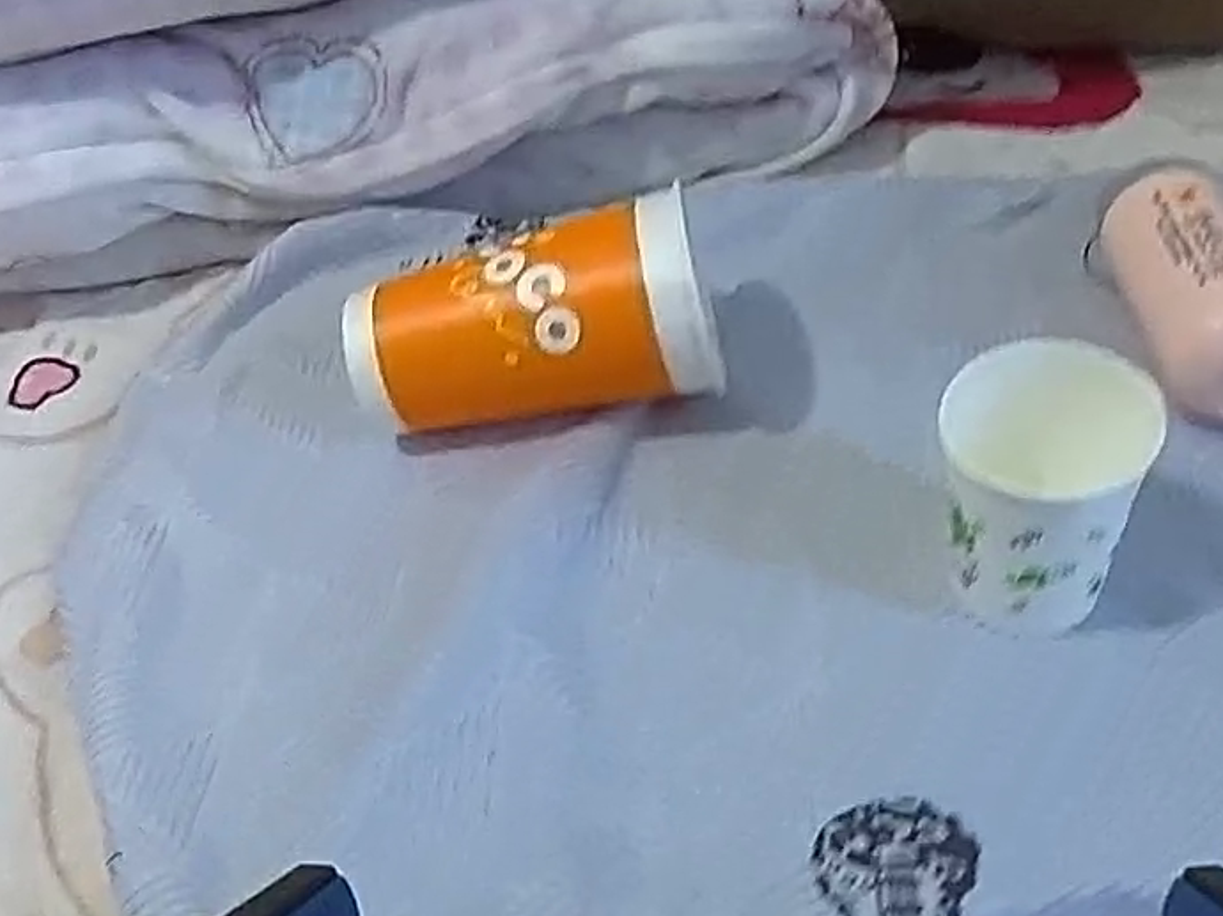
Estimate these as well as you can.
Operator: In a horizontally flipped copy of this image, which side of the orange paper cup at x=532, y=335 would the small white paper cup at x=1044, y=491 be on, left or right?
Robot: Left
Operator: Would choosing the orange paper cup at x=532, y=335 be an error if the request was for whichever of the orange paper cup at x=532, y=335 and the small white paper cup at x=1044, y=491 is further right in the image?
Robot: Yes
